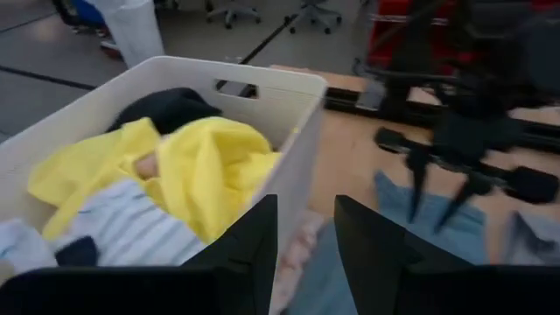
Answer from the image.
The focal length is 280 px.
How far does the camera sit from the bright yellow cloth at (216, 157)? A rough figure will do.
=> 13 in.
How far does the camera sit from the light blue garment at (459, 239)? A rough figure will do.
=> 16 in.
Does the robot need to move its hand up or down, as its camera sees things, to point at the light blue garment at (459, 239)?
=> Down.
Say whether the arm needs to shift left or right to align with the light blue garment at (459, 239).
=> Right.
